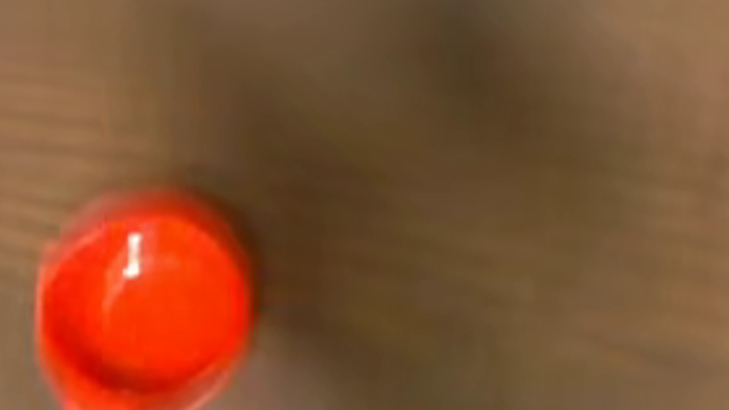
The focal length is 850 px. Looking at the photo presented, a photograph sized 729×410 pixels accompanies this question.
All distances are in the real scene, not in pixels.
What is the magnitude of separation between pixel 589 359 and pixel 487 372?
0.036m

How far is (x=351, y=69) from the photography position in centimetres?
32.1

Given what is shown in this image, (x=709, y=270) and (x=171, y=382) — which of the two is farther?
(x=709, y=270)

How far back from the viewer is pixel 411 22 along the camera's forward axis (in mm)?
327

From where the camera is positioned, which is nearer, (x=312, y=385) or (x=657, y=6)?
(x=312, y=385)

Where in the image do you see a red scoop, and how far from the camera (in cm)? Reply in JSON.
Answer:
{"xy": [145, 301], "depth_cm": 28.3}

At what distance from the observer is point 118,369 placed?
274 millimetres

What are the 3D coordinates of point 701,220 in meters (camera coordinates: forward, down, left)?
(0.302, 0.006, -0.124)

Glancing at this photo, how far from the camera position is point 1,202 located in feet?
1.017

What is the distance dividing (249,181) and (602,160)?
0.425 feet

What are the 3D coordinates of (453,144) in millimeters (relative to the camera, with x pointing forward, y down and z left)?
(312, -22, -33)

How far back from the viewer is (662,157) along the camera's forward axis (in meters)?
0.309

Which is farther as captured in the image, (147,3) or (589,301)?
(147,3)

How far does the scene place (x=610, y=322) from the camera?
0.293 metres

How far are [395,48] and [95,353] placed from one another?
5.96 inches

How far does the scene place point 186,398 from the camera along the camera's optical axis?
268mm

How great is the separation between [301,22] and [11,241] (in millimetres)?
130

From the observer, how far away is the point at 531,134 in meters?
0.313
